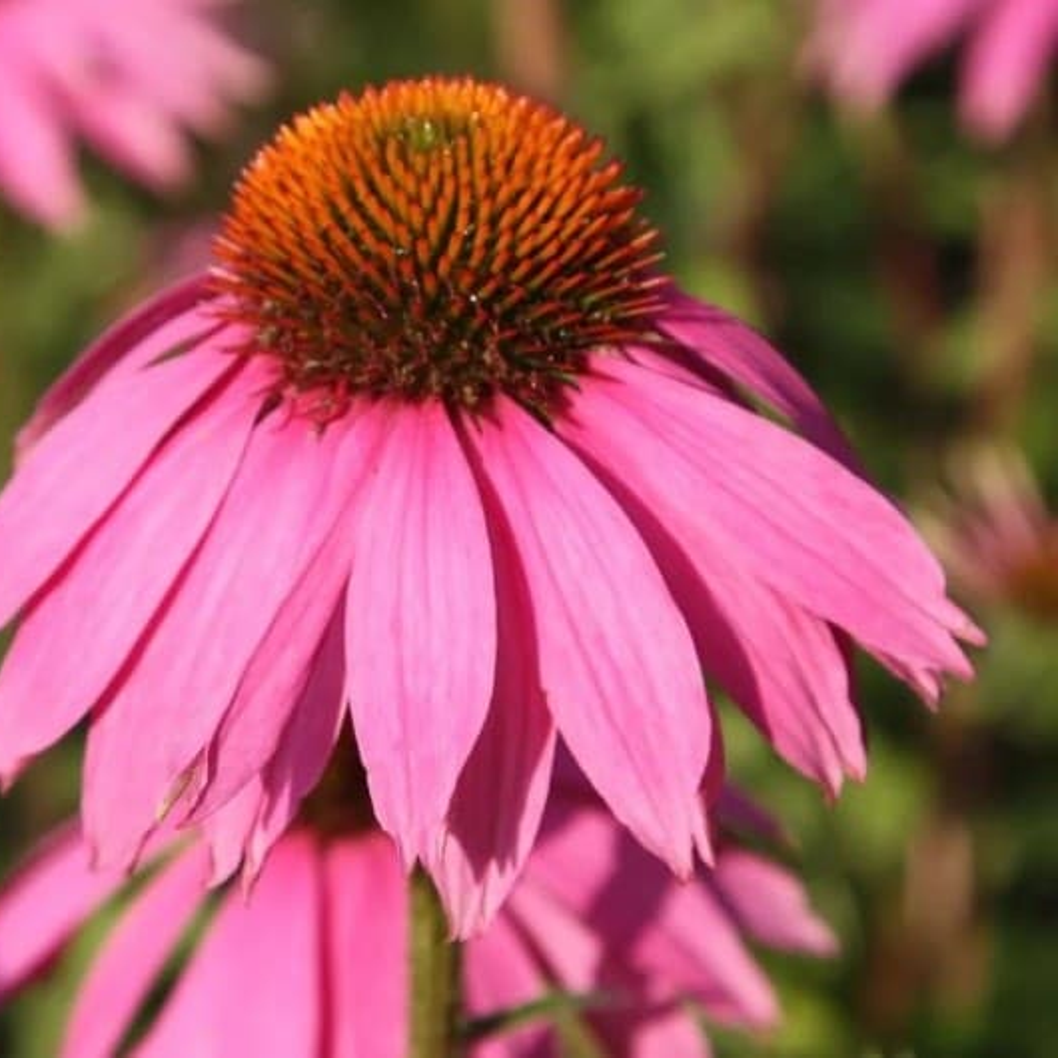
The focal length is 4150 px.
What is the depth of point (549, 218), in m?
0.332
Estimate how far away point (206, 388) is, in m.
0.327
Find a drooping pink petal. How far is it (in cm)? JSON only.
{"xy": [603, 635], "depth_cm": 30.3}
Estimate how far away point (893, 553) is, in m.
0.310
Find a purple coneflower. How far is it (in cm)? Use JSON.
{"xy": [434, 510], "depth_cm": 30.8}
